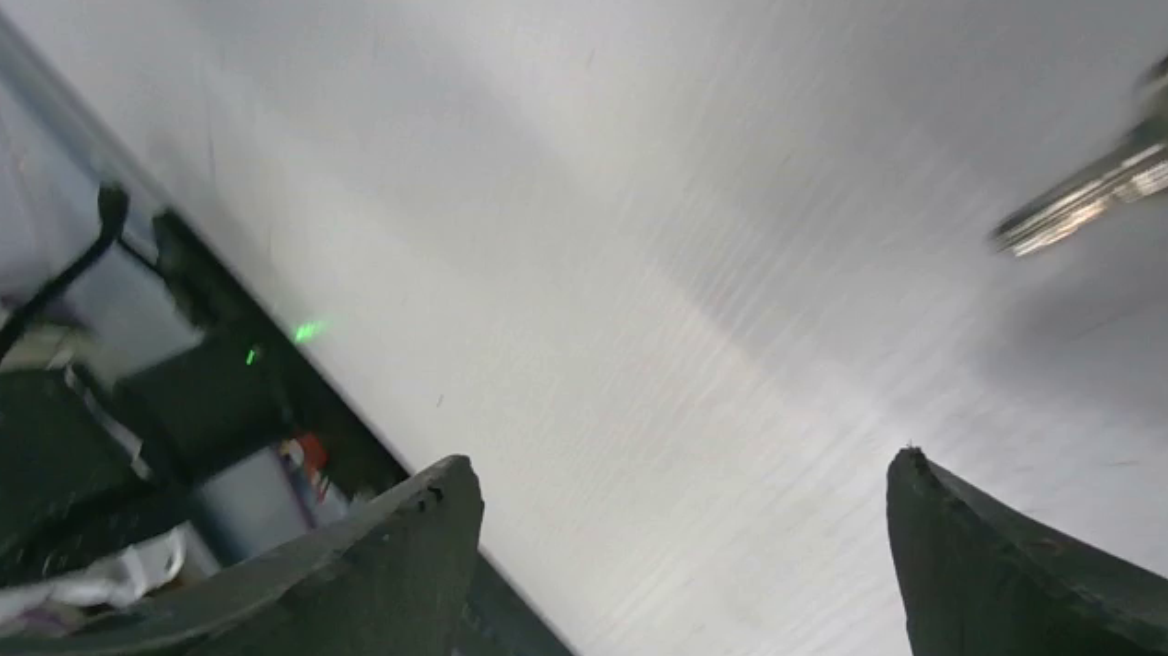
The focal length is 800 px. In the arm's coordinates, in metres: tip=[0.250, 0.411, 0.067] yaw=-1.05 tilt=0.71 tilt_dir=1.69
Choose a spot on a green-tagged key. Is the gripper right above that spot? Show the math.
Green-tagged key: pixel (1106, 181)
Where the gripper would land: (820, 349)
Gap right in the image ≈ 0.047 m
Gap up in the image ≈ 0.052 m
Image right, in the arm's axes = (cos(yaw), sin(yaw)) = (cos(-1.05), sin(-1.05)) = (0.498, -0.867)
Image up, in the arm's axes = (-sin(yaw), cos(yaw)) = (0.867, 0.498)
Move = gap right × image right + gap up × image up = 0.047 × (0.498, -0.867) + 0.052 × (0.867, 0.498) = (0.068, -0.015) m
Goal = tip + move = (0.250, 0.411) + (0.068, -0.015) = (0.318, 0.396) m
Length of the move = √(0.068² + (-0.015)²) = 0.070 m
Lined up (within 0.02 m)? 0.070 ≥ 0.02, so no
